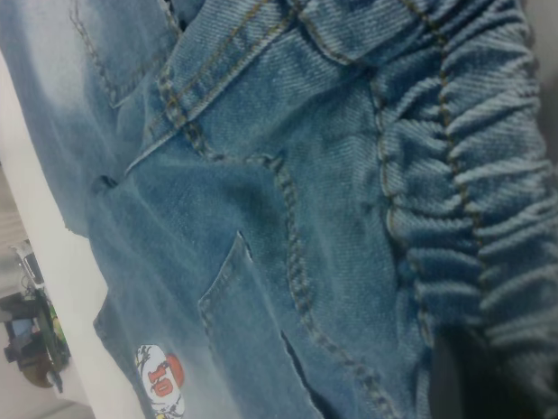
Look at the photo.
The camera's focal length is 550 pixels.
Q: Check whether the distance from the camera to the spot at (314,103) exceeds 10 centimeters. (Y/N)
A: Y.
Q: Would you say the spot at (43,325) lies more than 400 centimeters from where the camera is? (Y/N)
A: N.
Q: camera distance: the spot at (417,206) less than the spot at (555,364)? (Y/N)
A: N.
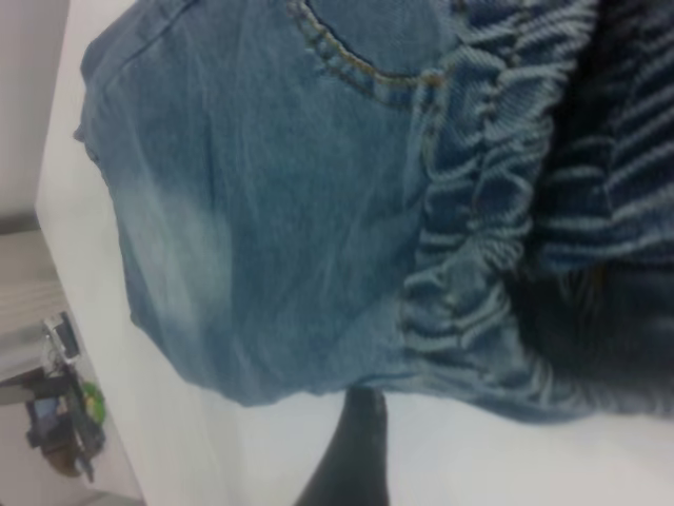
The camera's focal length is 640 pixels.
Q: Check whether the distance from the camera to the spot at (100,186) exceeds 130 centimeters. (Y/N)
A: N.
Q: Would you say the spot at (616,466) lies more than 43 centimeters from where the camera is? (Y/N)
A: N.
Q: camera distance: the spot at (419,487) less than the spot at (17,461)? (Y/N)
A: Y.
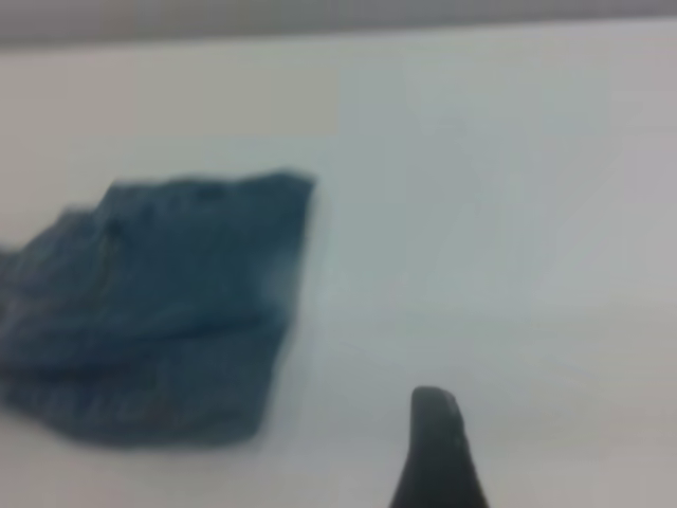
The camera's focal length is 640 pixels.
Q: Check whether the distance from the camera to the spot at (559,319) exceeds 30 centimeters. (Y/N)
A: Y.
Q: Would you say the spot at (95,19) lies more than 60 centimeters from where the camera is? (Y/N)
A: Y.
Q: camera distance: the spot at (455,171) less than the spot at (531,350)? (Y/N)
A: N.
